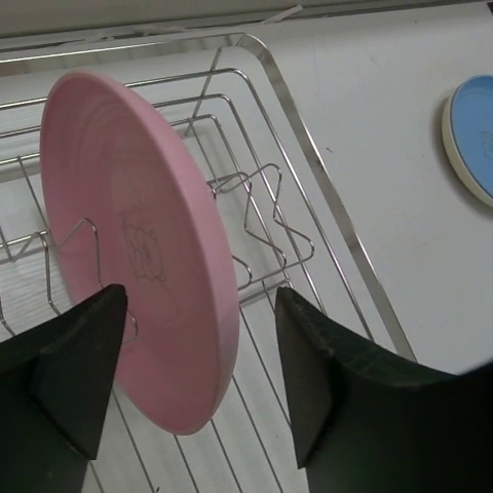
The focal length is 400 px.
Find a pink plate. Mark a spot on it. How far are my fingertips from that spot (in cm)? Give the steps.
Where the fingertips would meet: at (198, 295), depth: about 14.9 cm
Pink plate: at (116, 168), depth: about 21.5 cm
Ahead = object depth - fingertip depth = 21.5 - 14.9 = 6.6 cm
Right of the fingertips: about -4.6 cm
Down from the fingertips: about -6.0 cm
Distance = sqrt(ahead^2 + right^2 + down^2) = sqrt(6.6^2 + (-4.6)^2 + (-6.0)^2) = 10.0 cm
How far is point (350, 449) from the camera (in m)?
0.067
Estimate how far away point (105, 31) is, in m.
0.399
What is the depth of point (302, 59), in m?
0.482
